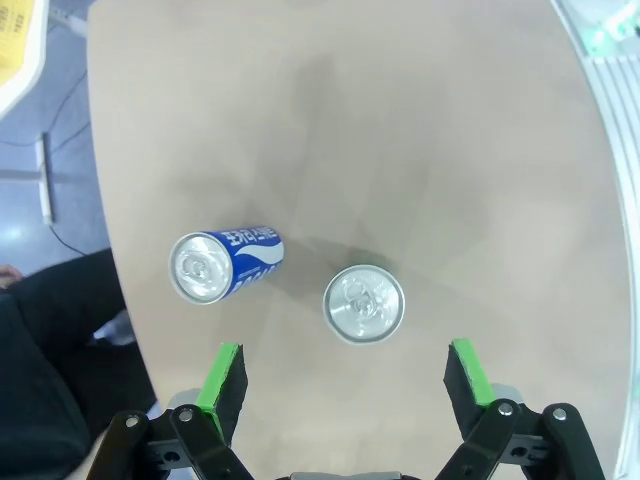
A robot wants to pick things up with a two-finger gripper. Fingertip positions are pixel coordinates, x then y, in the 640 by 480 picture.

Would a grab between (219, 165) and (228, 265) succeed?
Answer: No

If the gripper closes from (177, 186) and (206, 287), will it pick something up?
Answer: No

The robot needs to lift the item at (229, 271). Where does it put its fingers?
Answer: [[205, 218], [230, 308]]

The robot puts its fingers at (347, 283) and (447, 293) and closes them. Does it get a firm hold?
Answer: No

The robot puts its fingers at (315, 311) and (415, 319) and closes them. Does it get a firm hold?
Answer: Yes

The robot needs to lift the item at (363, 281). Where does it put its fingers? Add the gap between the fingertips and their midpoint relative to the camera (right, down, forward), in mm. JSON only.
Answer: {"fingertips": [[317, 283], [415, 309]], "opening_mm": 73, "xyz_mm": [34, 35, 256]}

